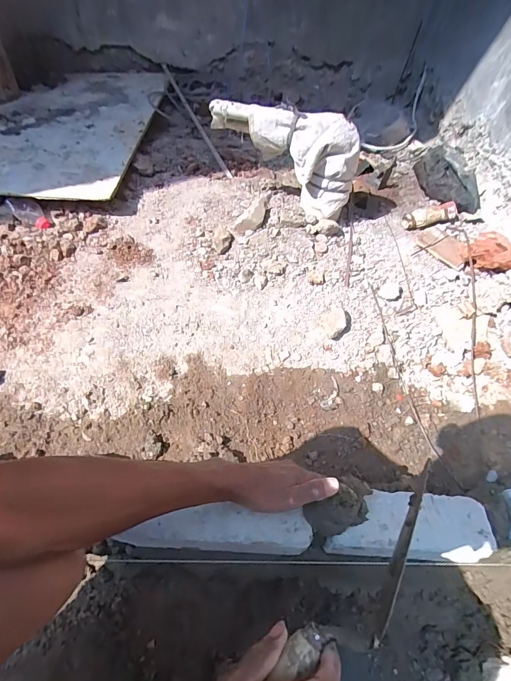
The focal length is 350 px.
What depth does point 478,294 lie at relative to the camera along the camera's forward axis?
0.824 meters

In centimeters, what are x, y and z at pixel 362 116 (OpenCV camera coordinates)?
(39.5, -83.1, 130.7)

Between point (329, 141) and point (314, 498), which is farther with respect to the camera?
point (329, 141)

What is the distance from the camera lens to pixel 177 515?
0.465 metres

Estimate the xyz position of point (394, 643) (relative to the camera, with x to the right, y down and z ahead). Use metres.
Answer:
(0.210, 0.460, 0.536)

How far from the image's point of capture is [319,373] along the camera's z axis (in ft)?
2.544

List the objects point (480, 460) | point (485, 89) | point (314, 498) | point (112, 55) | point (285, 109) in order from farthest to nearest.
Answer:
point (112, 55) > point (485, 89) > point (285, 109) > point (480, 460) > point (314, 498)

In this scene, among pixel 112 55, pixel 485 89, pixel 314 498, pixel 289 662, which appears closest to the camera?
pixel 289 662

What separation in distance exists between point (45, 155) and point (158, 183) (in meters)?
0.313

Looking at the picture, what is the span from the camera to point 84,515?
294 mm

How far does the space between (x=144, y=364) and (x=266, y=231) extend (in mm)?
447

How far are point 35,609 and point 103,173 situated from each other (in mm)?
970

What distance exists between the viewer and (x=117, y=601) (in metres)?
0.542

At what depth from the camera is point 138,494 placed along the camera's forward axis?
33.3cm

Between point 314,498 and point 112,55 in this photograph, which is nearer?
point 314,498

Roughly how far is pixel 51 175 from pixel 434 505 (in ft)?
3.605

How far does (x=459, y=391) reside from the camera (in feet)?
2.457

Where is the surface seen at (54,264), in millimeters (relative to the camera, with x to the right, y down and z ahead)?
(-485, -183, 852)

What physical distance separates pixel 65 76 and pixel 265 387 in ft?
5.214

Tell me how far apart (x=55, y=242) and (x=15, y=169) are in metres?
0.250

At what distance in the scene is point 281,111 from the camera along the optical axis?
0.790m

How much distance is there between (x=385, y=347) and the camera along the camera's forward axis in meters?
0.793

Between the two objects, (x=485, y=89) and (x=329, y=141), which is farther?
(x=485, y=89)
